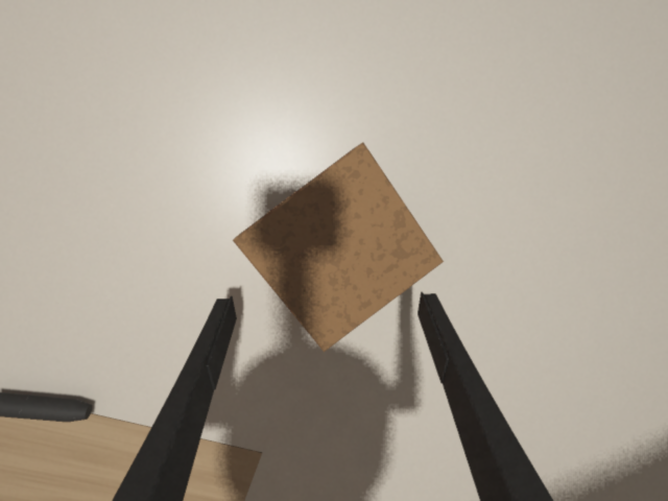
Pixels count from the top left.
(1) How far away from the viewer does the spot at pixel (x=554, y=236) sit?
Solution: 185 millimeters.
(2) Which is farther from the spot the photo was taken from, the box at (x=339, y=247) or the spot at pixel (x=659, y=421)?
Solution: The spot at pixel (x=659, y=421).
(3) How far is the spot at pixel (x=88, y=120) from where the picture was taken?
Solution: 148 millimeters.
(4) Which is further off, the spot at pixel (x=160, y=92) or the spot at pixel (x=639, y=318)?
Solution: The spot at pixel (x=639, y=318).
